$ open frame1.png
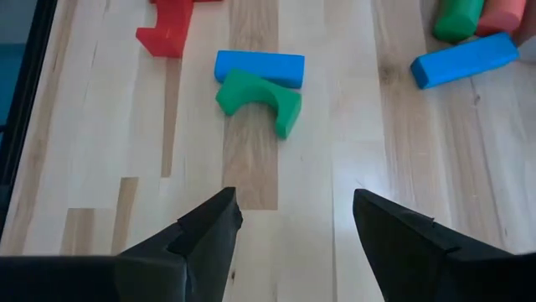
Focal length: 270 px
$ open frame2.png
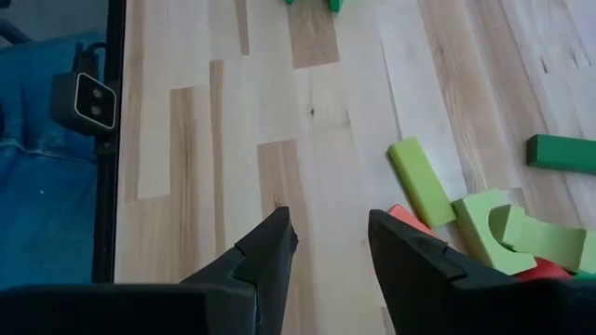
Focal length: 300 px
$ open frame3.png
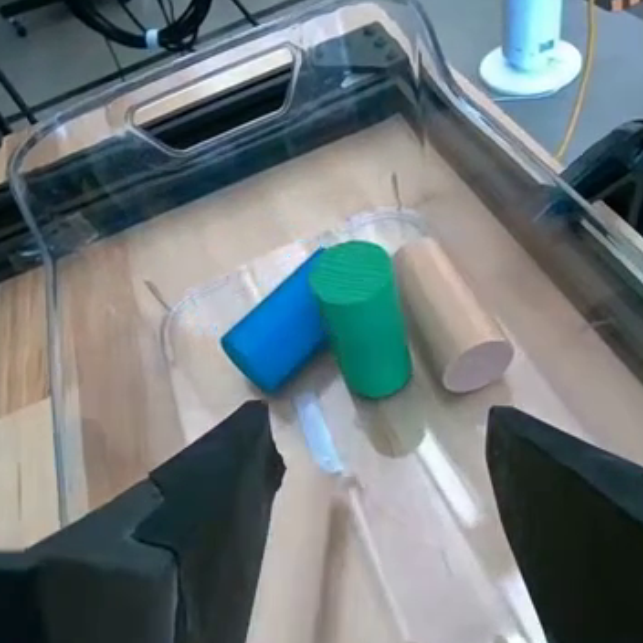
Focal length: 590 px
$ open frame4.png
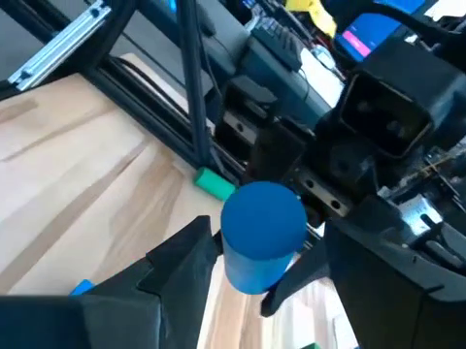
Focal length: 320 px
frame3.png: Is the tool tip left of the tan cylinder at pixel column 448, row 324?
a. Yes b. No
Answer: a
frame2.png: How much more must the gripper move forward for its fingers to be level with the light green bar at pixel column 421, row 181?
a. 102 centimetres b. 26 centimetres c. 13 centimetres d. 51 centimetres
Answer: c
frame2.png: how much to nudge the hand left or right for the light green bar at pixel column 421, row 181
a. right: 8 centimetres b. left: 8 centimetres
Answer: a
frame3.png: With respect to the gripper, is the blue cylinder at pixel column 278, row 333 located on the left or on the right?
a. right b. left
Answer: b
